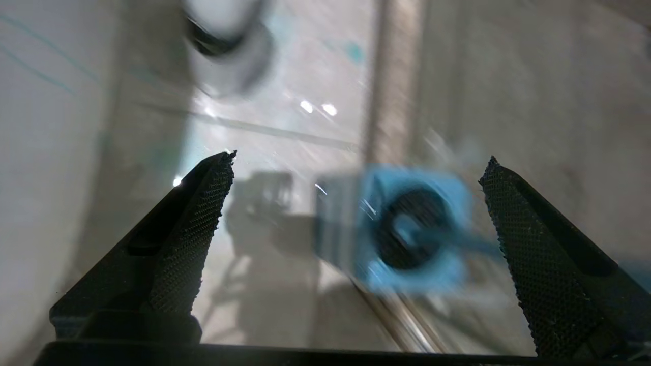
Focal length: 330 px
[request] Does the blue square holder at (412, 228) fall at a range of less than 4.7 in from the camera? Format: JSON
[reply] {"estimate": false}
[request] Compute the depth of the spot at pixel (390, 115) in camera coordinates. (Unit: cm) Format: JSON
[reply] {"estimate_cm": 45.5}
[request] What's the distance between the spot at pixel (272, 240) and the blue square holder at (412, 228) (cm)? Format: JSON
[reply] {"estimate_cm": 19.6}
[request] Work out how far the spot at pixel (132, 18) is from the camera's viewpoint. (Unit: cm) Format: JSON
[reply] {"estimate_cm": 39.5}
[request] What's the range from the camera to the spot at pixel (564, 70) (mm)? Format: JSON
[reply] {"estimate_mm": 570}
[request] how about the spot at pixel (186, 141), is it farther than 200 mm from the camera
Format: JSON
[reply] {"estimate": true}
